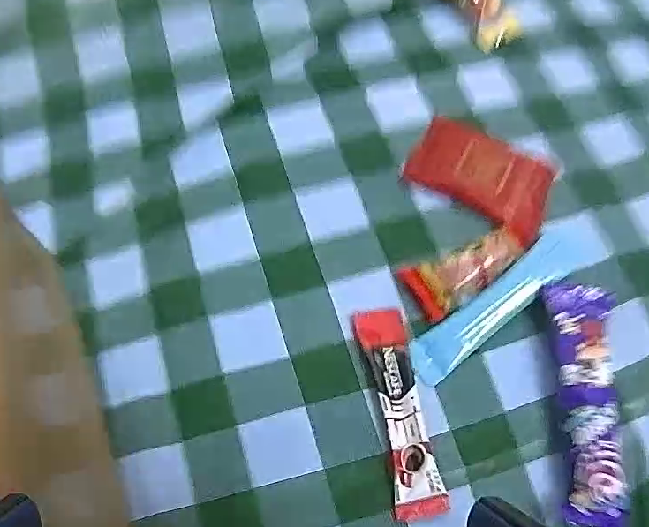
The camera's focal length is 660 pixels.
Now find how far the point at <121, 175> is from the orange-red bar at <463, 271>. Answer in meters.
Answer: I'd say 0.193 m.
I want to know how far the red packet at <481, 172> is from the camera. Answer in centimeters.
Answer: It's roughly 34.4 cm from the lens.
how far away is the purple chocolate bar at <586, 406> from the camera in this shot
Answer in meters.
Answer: Estimated at 0.262 m.
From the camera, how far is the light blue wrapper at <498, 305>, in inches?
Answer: Approximately 12.0 in.
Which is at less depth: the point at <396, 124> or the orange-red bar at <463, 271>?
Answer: the orange-red bar at <463, 271>
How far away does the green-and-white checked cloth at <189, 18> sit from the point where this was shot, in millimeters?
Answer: The camera is 393 mm from the green-and-white checked cloth at <189, 18>.
